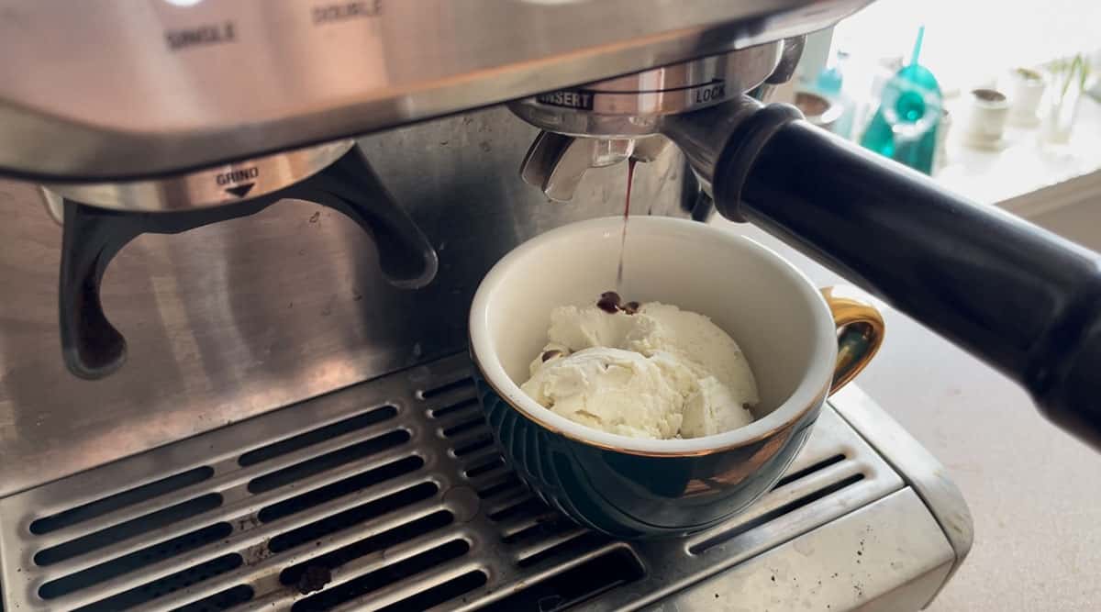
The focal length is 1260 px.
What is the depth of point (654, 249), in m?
0.398
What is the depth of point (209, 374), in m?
0.392
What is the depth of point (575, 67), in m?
0.263
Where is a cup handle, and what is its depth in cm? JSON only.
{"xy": [852, 335], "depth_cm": 38.8}
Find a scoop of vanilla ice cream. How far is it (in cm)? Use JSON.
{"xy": [643, 372], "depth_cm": 35.5}
